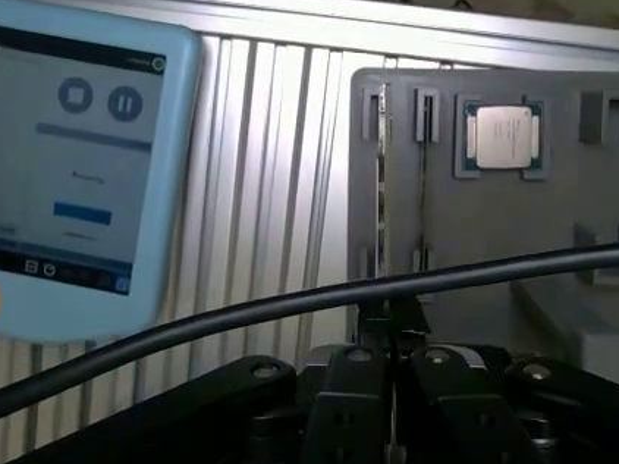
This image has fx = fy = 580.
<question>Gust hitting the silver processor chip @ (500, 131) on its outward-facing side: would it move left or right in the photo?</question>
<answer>left</answer>
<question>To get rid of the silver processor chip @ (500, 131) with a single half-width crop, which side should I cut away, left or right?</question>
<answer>right</answer>
